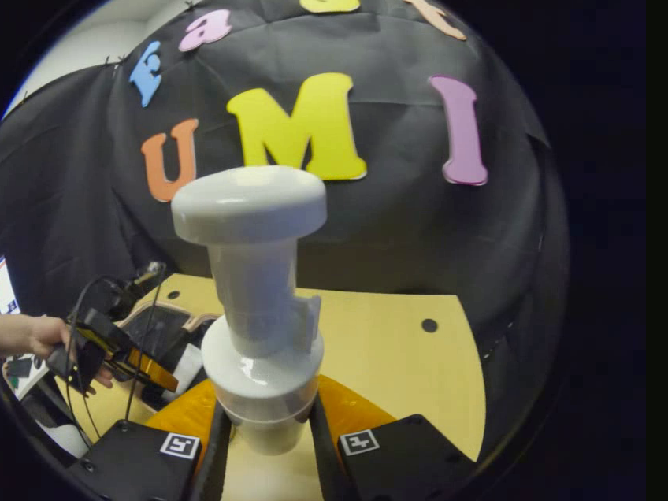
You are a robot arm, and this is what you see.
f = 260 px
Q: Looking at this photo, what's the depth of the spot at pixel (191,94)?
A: Somewhere near 622 millimetres.
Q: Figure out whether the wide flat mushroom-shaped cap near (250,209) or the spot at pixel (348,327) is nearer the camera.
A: Pretty sure it's the wide flat mushroom-shaped cap near (250,209).
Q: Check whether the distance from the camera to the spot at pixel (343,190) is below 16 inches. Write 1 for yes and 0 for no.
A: 0
